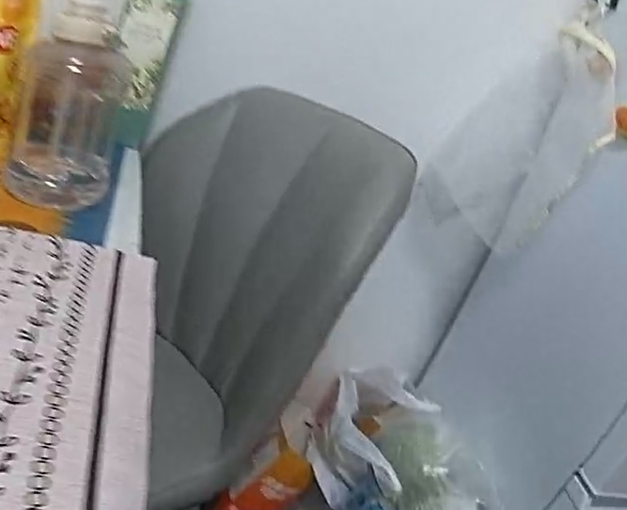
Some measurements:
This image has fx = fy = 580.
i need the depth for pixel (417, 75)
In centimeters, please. 103.6 cm
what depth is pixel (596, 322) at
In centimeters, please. 89.8 cm
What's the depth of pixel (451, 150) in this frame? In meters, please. 1.096 m
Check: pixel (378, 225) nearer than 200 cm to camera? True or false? true
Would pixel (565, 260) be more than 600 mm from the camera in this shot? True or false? true
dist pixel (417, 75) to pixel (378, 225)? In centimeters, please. 45.6 cm
